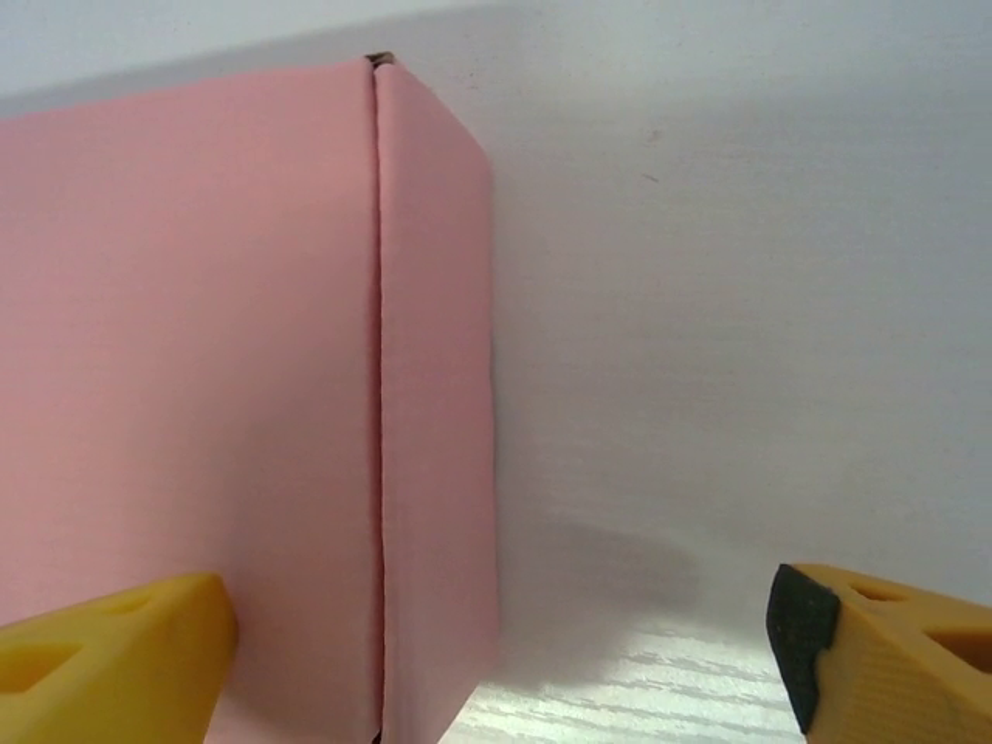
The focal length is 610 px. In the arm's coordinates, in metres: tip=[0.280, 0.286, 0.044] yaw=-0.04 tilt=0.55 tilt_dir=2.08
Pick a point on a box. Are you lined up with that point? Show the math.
Box: at (186, 310)
Where the gripper would land: (546, 551)
Error right in the picture ≈ -0.050 m
Error up in the picture ≈ 0.045 m
Picture right, in the arm's axes = (cos(yaw), sin(yaw)) = (cos(-0.04), sin(-0.04)) = (0.999, -0.040)
Picture up, in the arm's axes = (-sin(yaw), cos(yaw)) = (0.040, 0.999)
Move = error right × picture right + error up × picture up = -0.050 × (0.999, -0.040) + 0.045 × (0.040, 0.999) = (-0.048, 0.047) m
Goal = tip + move = (0.280, 0.286) + (-0.048, 0.047) = (0.232, 0.333) m
Distance to move = √((-0.048)² + 0.047²) = 0.067 m
Lined up (within 0.02 m)? 0.067 ≥ 0.02, so no
